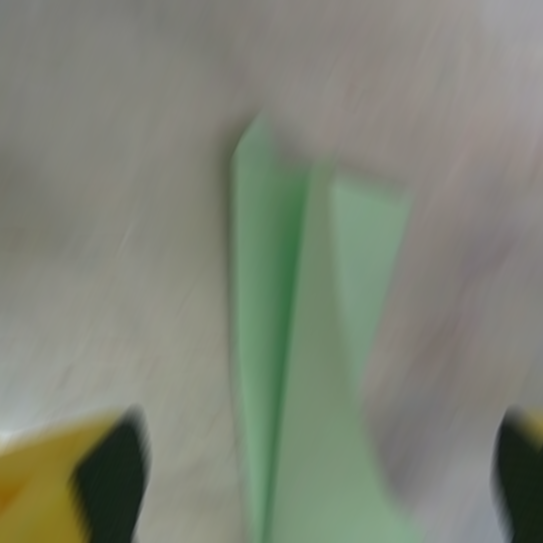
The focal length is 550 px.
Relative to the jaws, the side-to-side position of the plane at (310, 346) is 2 millimeters left.
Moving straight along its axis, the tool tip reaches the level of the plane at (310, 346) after 71 millimeters.
